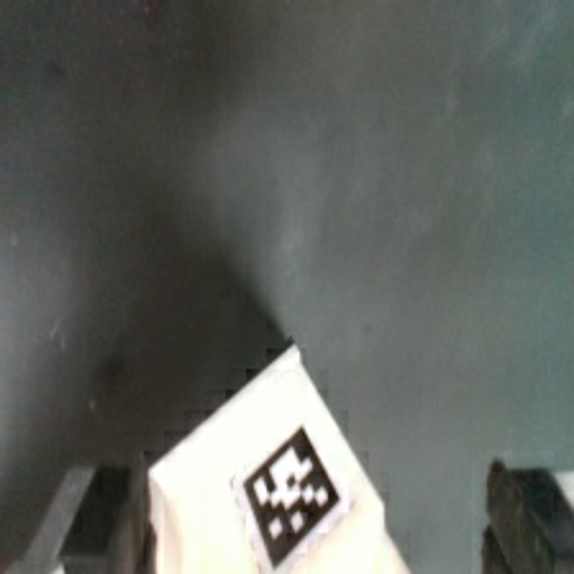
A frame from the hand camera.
point (408, 49) minus point (129, 170) depth (centimetres) = 3
3D distance between point (229, 452) and point (129, 170) (centimetres) = 5
depth at point (147, 211) (centimetres) = 10
closer to camera (point (78, 213) vs point (249, 377)) = point (78, 213)
point (249, 377) → point (198, 170) length (centimetres) = 4
distance between point (78, 213) and point (408, 49) (centimetres) = 10
point (198, 170) range from camera (centimetres) = 11
